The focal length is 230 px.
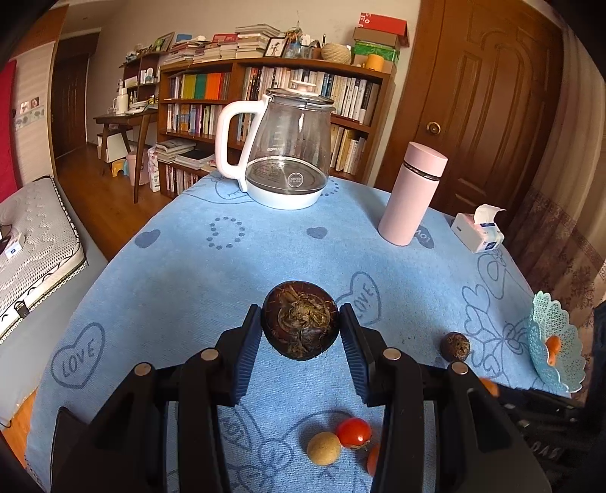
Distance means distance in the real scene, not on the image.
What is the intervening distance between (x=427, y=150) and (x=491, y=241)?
0.298 meters

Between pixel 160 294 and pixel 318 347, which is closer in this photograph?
pixel 318 347

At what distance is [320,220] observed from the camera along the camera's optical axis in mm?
364

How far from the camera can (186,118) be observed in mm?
1338

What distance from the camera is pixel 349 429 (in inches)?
5.23

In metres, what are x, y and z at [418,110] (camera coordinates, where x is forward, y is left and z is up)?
(0.894, -0.581, 0.685)

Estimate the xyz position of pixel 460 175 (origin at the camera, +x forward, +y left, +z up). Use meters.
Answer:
(0.945, -0.816, 0.383)

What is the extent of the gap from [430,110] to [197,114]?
142.8cm

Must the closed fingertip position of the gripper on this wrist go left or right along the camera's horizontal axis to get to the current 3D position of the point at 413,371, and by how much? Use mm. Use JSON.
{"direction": "right", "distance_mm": 39}

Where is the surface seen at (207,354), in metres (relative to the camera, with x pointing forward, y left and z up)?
(0.074, 0.034, -0.038)

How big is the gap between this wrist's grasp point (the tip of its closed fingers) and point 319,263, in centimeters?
16.2

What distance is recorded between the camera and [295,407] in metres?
0.157

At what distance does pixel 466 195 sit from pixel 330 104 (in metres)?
1.058

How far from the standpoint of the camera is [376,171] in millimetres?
1165

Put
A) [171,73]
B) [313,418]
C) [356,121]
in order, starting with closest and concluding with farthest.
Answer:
[313,418] < [356,121] < [171,73]

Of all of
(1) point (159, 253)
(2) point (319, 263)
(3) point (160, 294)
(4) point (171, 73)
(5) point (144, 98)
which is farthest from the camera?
(5) point (144, 98)

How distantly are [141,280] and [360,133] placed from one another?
102.5cm

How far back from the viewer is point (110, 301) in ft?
0.577

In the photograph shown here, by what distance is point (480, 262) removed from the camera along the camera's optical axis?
0.370 metres

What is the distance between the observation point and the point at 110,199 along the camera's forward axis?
1.573 metres

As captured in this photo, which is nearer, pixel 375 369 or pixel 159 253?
pixel 375 369

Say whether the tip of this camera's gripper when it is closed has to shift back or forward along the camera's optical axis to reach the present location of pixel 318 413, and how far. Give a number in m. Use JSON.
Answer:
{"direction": "forward", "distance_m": 0.025}

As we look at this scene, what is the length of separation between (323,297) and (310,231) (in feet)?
0.736

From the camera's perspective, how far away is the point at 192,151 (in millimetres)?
1577

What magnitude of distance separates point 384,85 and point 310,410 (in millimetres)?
1030

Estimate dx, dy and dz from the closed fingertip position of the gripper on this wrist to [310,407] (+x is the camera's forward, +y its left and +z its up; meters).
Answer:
(0.028, -0.008, -0.093)
